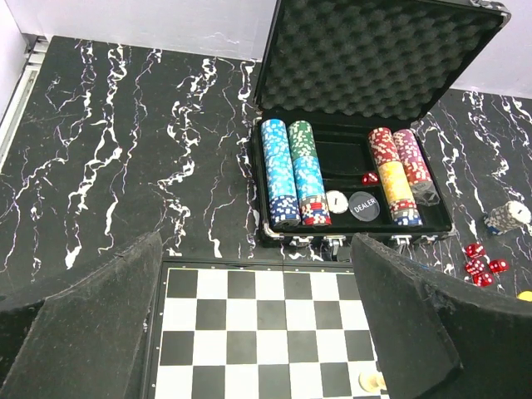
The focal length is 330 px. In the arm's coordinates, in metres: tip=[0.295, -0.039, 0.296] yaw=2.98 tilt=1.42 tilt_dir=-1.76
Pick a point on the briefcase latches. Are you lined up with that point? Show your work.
Briefcase latches: pixel (332, 243)
Spot straight below the gripper: (210, 334)
Error right in the image ≈ 0.153 m
Error up in the image ≈ 0.119 m
Image right, in the arm's axes = (cos(yaw), sin(yaw)) = (cos(2.98), sin(2.98)) = (-0.987, 0.161)
Image up, in the arm's axes = (-sin(yaw), cos(yaw)) = (-0.161, -0.987)
Move = error right × image right + error up × image up = 0.153 × (-0.987, 0.161) + 0.119 × (-0.161, -0.987) = (-0.170, -0.093) m
Goal = tip + move = (0.295, -0.039) + (-0.170, -0.093) = (0.125, -0.132) m
Length of the move = √((-0.170)² + (-0.093)²) = 0.194 m
Lined up (within 0.02 m)? 0.194 ≥ 0.02, so no
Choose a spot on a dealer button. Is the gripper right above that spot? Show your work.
Dealer button: pixel (364, 204)
Spot straight below the gripper: (210, 334)
Error right in the image ≈ 0.222 m
Error up in the image ≈ 0.198 m
Image right, in the arm's axes = (cos(yaw), sin(yaw)) = (cos(2.98), sin(2.98)) = (-0.987, 0.161)
Image up, in the arm's axes = (-sin(yaw), cos(yaw)) = (-0.161, -0.987)
Move = error right × image right + error up × image up = 0.222 × (-0.987, 0.161) + 0.198 × (-0.161, -0.987) = (-0.251, -0.160) m
Goal = tip + move = (0.295, -0.039) + (-0.251, -0.160) = (0.044, -0.199) m
Length of the move = √((-0.251)² + (-0.160)²) = 0.298 m
Lined up (within 0.02 m)? 0.298 ≥ 0.02, so no
